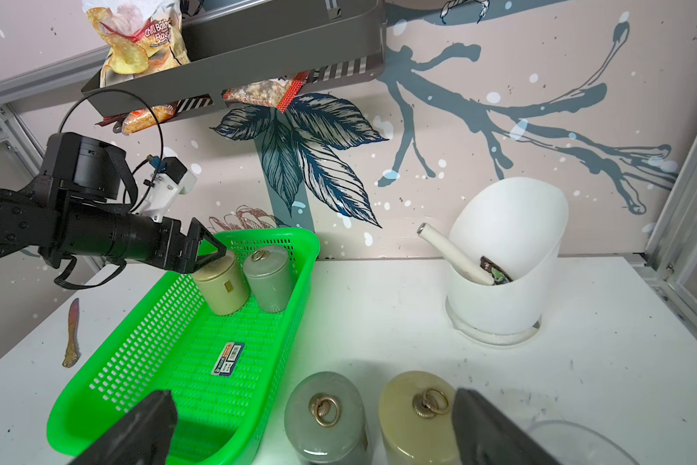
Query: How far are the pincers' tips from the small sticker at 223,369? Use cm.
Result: About 40.1 cm
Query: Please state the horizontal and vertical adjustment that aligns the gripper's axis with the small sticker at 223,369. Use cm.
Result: 13.5 cm to the left / 28.0 cm down
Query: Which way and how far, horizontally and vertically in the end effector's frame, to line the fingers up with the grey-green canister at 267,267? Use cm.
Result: 7.4 cm to the left / 16.7 cm down
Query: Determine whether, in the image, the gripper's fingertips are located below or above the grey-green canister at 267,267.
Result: Below
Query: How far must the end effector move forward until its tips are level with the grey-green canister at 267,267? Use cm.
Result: About 34.3 cm
